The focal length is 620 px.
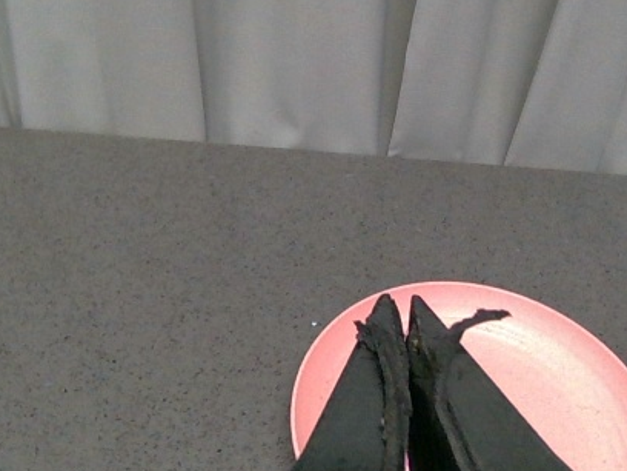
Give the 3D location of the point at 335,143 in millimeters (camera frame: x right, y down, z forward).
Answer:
(24, -99, 660)

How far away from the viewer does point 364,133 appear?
0.648 m

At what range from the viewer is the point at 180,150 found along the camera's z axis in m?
0.657

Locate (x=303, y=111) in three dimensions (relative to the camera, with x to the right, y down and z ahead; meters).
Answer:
(-0.010, -0.131, 0.642)

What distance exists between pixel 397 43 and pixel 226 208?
232 mm

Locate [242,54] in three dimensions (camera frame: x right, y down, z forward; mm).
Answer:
(-72, -183, 616)

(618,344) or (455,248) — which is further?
(455,248)

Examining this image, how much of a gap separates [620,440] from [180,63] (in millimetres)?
505

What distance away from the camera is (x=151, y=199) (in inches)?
23.14

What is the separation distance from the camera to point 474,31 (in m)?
0.566

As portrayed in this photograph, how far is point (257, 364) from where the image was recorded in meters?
0.436

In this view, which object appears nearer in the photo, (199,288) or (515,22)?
(199,288)

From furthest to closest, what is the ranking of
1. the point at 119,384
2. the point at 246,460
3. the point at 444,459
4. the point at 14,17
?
the point at 14,17
the point at 119,384
the point at 246,460
the point at 444,459

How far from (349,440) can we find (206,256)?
0.467 meters

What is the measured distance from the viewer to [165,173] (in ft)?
2.039

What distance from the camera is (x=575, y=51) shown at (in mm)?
562

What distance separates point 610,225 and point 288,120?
342mm

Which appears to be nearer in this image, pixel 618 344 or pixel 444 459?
pixel 444 459

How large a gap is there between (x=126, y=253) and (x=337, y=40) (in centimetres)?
27.9

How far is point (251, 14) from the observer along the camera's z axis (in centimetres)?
58.8

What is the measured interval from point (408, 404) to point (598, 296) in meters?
0.479

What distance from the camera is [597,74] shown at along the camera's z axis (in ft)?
1.893

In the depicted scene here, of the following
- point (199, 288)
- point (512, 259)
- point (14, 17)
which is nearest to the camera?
point (199, 288)
